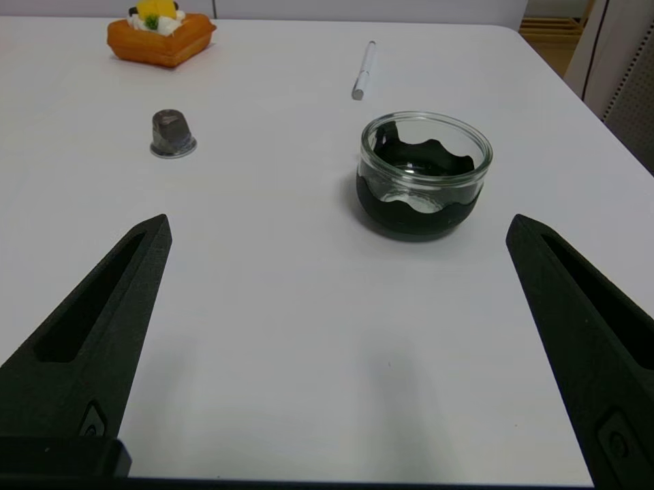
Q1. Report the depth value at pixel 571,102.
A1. 443 millimetres

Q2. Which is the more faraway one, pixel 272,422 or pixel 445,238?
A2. Pixel 445,238

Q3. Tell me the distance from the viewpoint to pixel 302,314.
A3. 237 millimetres

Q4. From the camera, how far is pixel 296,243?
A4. 277 millimetres

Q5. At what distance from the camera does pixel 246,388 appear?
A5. 203 millimetres

